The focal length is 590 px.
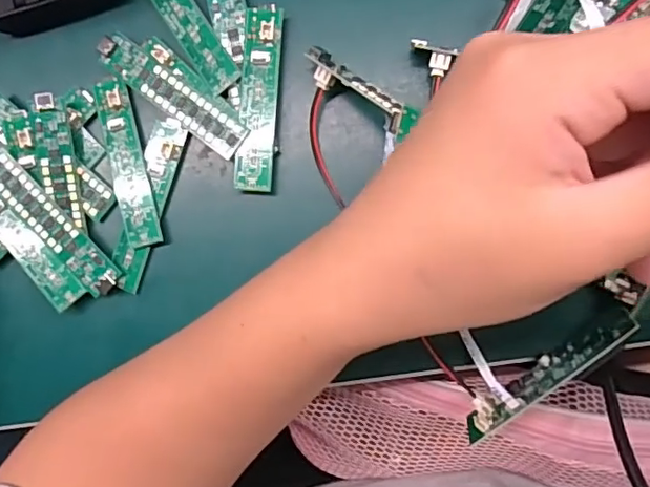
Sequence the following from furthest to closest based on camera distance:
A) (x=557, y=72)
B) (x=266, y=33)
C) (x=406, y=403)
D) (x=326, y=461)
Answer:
(x=326, y=461)
(x=406, y=403)
(x=266, y=33)
(x=557, y=72)

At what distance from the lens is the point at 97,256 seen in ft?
0.90

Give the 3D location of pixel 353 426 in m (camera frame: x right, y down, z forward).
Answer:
(0.015, 0.103, 0.335)

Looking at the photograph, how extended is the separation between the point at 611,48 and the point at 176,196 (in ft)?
0.67

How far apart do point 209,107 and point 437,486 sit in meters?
0.22

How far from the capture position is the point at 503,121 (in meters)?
0.13

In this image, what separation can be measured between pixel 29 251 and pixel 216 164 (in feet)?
0.33

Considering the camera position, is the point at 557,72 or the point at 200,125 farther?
the point at 200,125

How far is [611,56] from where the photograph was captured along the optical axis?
124 mm

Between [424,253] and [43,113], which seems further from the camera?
[43,113]

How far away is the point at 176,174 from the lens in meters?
0.28

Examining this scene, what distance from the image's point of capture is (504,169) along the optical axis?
0.434 ft

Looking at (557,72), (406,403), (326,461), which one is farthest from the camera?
(326,461)

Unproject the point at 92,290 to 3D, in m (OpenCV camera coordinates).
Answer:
(-0.113, 0.022, 0.275)

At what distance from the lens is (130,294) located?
27.9 centimetres

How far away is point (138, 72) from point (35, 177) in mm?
71

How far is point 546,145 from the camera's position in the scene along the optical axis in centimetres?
12.9

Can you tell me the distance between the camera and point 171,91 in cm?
26.9

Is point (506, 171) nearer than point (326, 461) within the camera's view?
Yes

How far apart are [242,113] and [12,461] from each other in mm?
183

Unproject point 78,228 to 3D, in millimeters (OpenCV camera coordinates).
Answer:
(-120, -8, 275)

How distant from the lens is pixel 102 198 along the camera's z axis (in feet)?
0.91

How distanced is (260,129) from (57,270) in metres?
0.12
